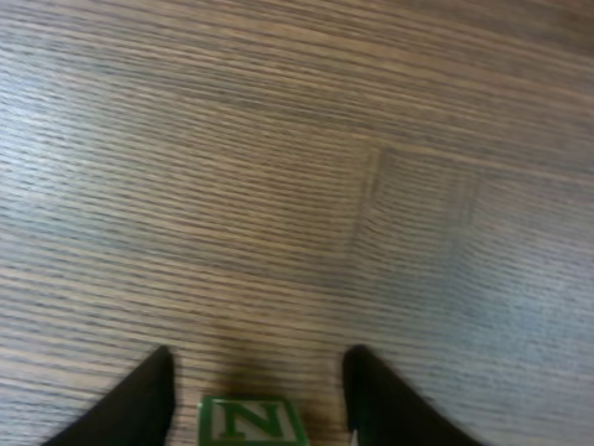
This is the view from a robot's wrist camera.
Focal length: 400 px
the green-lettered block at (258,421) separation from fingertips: 0.03m
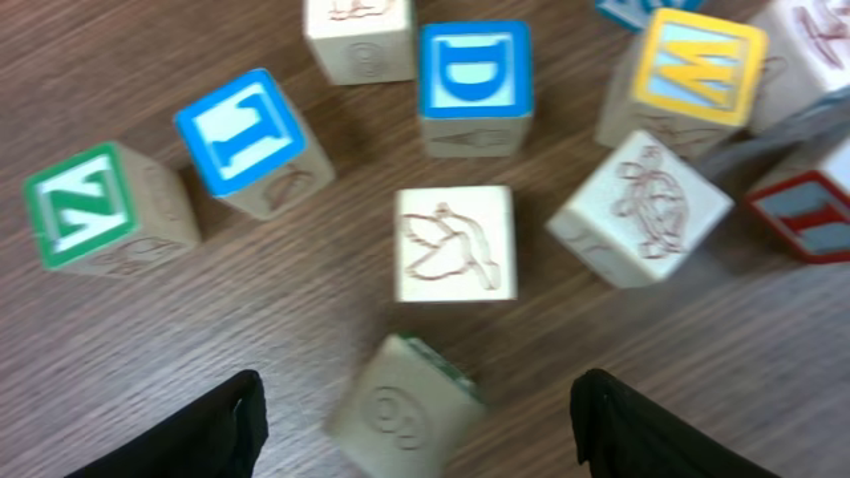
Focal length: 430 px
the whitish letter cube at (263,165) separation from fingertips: 0.07m
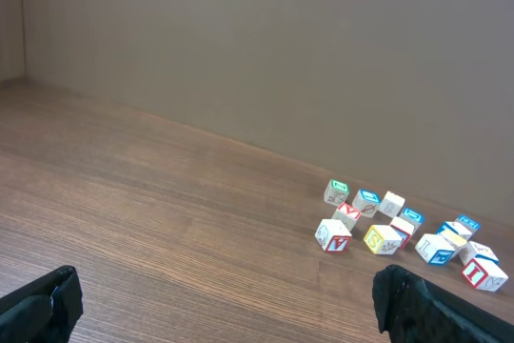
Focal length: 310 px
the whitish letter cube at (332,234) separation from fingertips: 0.32m
